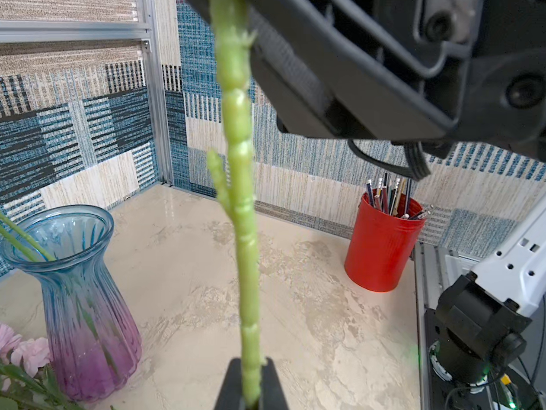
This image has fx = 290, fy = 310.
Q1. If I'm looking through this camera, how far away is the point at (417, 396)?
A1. Roughly 41.4 cm from the viewpoint.

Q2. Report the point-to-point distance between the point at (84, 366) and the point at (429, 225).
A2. 70.4 cm or so.

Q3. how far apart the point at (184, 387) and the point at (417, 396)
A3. 32.3 cm or so.

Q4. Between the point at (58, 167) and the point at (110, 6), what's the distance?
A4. 37.3 cm

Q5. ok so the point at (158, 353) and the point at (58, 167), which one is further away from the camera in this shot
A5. The point at (58, 167) is further.

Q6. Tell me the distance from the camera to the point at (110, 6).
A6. Close to 66.3 cm.

